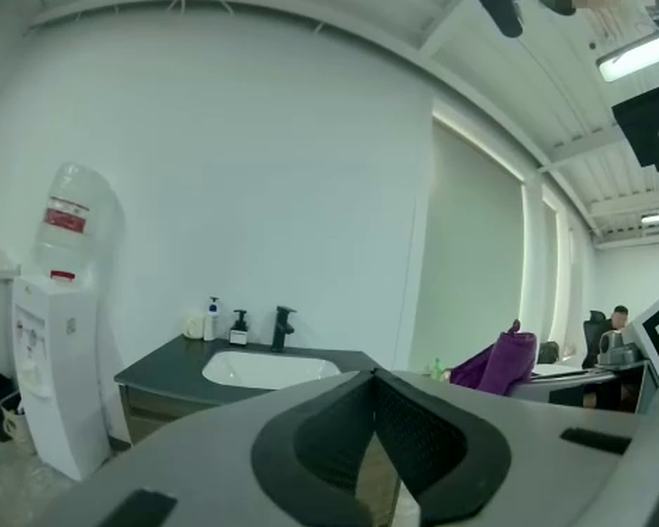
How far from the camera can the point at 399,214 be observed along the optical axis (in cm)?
113.0

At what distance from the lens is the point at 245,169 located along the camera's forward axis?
36.95 inches

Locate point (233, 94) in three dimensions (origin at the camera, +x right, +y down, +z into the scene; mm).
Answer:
(-535, -883, 932)

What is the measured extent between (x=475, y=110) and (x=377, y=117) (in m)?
1.13

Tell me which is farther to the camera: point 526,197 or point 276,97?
point 526,197

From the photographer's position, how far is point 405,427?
0.236ft

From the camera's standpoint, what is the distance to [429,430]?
60 mm

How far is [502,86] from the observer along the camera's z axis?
108.8cm

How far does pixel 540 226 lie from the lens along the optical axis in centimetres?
164.1

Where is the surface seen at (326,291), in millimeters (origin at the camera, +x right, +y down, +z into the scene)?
(-15, 133, 1003)

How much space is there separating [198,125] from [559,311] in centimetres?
407.0

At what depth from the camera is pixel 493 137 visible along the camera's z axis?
143.4 cm

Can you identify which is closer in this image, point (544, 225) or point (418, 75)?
point (418, 75)

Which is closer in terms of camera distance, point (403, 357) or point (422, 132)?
point (403, 357)

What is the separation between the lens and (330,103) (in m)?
1.06

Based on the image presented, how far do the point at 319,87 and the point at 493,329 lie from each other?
223.6cm

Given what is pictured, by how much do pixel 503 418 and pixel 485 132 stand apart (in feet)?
7.37

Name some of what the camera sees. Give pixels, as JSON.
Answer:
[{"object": "cabinet", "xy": [172, 405]}, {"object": "purple cloth", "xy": [500, 361]}]
